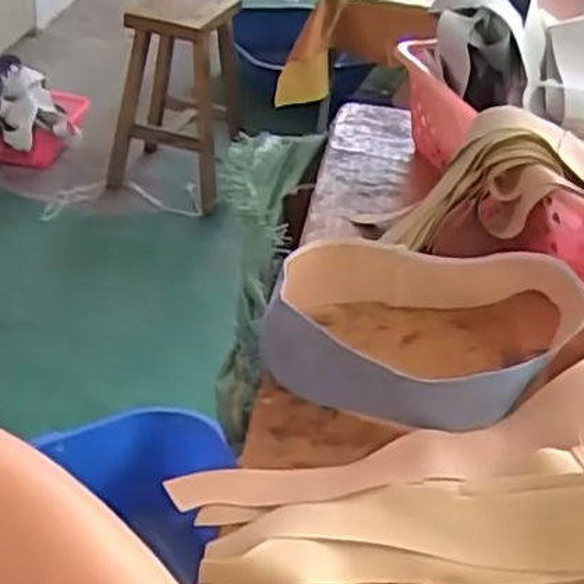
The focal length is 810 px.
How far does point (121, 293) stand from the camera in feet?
6.020

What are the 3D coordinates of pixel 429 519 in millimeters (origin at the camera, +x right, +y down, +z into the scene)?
(83, 136, 489)

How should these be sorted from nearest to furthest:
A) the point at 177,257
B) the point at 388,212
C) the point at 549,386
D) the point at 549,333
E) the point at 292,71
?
the point at 549,386 < the point at 549,333 < the point at 388,212 < the point at 292,71 < the point at 177,257

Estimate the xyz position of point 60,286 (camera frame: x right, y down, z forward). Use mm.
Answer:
(-521, -14, 1863)

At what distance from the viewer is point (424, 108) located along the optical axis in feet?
2.872

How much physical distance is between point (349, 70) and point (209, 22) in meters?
0.544

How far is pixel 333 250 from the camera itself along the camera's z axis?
2.192ft

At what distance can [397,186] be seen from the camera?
0.858 meters

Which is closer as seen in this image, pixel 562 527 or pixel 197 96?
pixel 562 527

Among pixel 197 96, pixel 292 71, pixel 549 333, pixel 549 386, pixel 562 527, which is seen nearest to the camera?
pixel 562 527

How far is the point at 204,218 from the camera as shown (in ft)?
6.563

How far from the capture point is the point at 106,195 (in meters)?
2.050

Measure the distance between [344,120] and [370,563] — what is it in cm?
62.9

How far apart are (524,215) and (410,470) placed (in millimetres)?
272

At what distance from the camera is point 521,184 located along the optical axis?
2.218 ft

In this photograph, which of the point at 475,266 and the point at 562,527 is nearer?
the point at 562,527

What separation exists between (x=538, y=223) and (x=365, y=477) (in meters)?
0.292

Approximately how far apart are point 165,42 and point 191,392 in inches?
34.20

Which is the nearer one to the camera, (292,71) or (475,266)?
(475,266)

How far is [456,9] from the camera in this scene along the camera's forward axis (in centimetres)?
81.5

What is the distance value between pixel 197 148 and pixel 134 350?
54.2 cm

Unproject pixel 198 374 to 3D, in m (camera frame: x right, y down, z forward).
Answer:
(-0.187, 0.165, 1.654)

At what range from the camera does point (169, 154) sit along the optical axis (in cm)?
204.5
